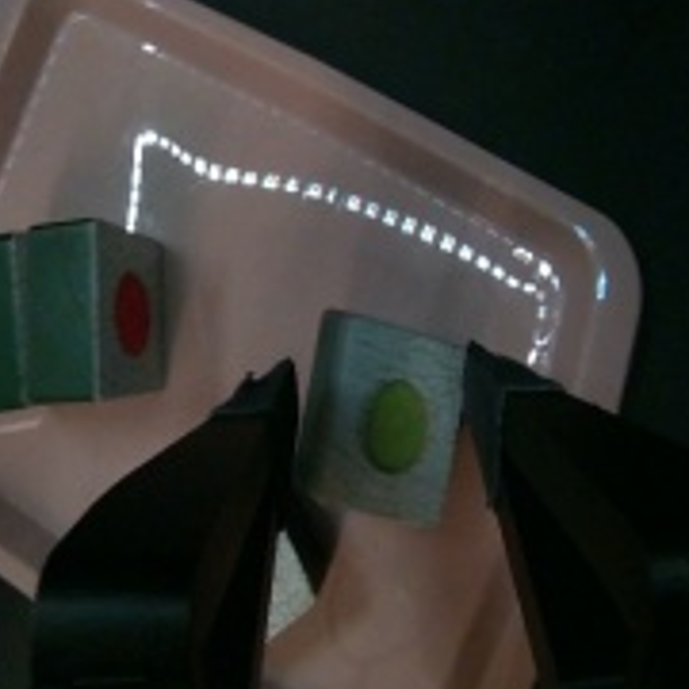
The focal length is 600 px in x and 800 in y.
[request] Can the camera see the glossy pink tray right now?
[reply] Yes
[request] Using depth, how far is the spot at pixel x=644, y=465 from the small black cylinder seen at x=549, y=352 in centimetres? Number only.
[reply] No small black cylinder visible
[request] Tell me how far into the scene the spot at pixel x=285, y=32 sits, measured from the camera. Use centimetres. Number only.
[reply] 18.3
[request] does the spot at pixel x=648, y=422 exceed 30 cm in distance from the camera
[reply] No
